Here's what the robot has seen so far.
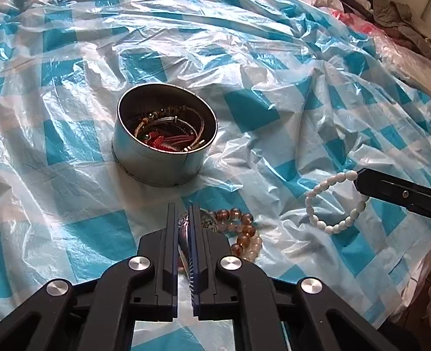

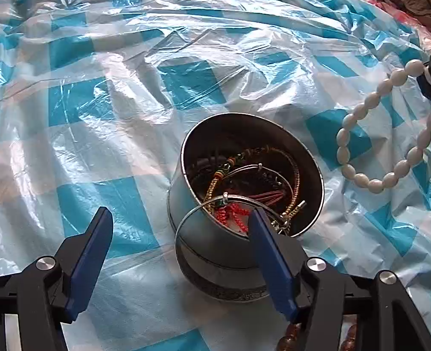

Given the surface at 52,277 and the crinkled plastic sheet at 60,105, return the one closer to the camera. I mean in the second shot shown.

The surface at 52,277

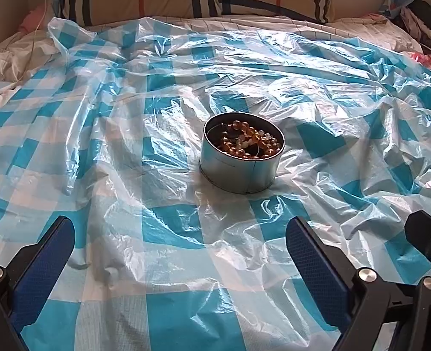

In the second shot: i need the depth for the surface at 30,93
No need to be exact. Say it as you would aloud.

Eight inches

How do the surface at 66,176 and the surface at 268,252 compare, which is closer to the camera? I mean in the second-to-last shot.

The surface at 268,252

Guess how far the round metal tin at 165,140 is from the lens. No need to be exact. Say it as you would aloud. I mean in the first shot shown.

Ten inches

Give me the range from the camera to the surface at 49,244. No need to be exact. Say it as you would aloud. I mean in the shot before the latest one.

Five inches

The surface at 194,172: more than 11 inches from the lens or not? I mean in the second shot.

No

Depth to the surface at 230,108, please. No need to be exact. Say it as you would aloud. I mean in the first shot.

Thirteen inches

